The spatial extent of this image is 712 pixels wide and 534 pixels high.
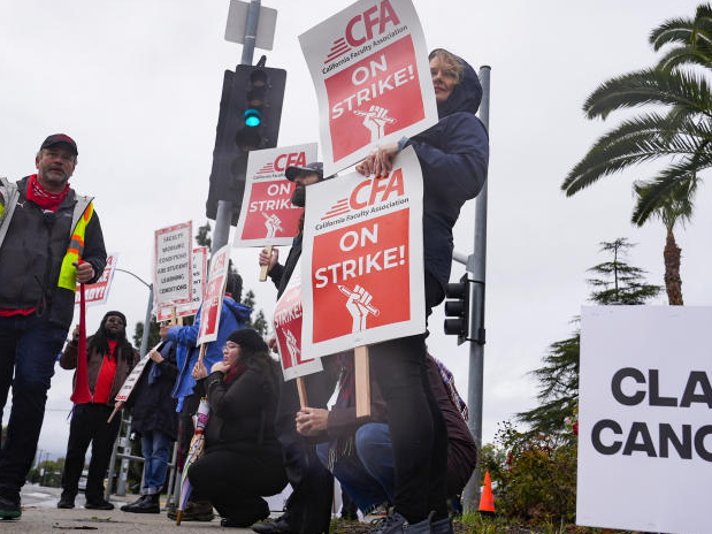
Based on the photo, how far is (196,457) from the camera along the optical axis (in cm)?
538

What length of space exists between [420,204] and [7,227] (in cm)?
252

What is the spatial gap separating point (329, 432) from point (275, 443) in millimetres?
1881

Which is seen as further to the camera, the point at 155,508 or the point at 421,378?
the point at 155,508

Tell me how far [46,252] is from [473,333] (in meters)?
6.12

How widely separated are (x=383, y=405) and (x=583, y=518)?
1242mm

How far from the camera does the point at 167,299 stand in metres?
8.12

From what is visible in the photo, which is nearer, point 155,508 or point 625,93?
point 155,508

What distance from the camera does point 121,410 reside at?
25.7 feet

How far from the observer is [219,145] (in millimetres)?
6979

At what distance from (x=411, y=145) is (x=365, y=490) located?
185 cm

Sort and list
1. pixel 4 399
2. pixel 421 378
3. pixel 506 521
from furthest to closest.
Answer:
1. pixel 506 521
2. pixel 4 399
3. pixel 421 378

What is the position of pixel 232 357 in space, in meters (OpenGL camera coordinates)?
(-0.82, -0.60, -5.39)

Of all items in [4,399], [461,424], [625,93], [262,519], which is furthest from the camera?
[625,93]

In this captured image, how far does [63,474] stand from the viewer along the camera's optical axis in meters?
7.34

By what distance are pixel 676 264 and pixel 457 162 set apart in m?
20.6

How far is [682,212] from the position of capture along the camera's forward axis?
49.7ft

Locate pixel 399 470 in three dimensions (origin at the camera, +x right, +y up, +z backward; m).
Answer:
(0.17, -0.77, -2.99)

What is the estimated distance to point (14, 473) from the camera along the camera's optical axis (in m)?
4.35

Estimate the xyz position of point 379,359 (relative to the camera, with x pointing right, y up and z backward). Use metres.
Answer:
(0.09, -0.37, -3.18)

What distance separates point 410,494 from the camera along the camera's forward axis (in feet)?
9.72

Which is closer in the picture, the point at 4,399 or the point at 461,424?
the point at 461,424

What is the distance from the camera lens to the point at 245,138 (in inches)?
271
